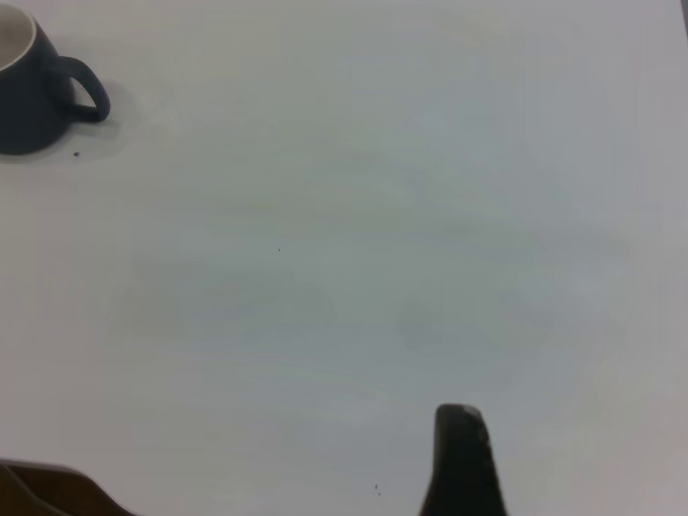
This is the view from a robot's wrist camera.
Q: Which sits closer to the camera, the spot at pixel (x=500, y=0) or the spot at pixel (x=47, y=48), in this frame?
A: spot at pixel (x=47, y=48)
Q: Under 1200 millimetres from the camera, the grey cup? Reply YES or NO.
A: YES
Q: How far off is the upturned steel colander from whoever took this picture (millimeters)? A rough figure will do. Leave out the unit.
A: not in frame
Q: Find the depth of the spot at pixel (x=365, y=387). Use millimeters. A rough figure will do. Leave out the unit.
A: 475
